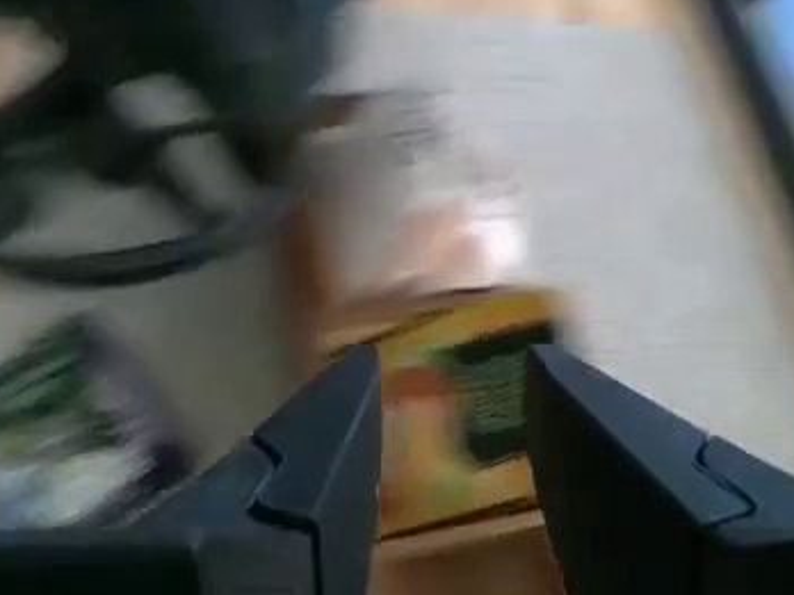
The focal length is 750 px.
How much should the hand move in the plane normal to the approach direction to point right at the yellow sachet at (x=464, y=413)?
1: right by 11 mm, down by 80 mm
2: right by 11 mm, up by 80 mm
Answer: 1
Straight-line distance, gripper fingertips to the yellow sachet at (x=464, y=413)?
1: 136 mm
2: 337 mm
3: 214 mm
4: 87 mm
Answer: 1
